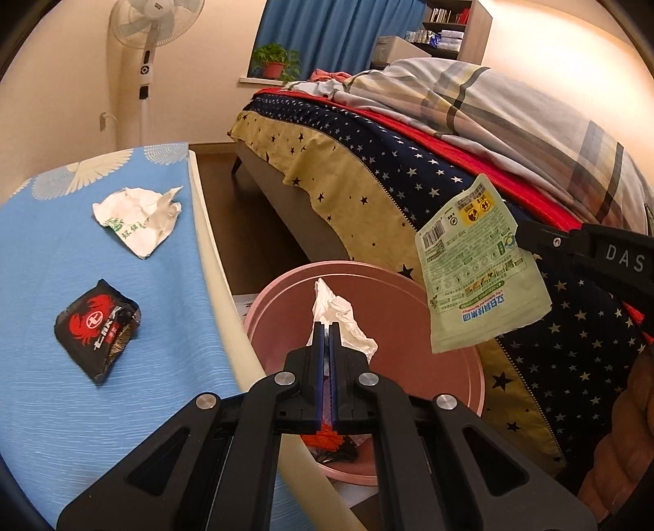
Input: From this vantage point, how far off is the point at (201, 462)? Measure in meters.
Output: 0.042m
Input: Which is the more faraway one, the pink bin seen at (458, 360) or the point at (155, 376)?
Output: the pink bin seen at (458, 360)
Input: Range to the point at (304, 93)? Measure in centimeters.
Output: 60.0cm
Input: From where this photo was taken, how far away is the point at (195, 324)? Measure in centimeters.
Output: 14.7cm
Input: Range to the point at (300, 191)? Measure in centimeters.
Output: 54.6cm
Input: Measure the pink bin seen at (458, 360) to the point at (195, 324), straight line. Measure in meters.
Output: 0.273m
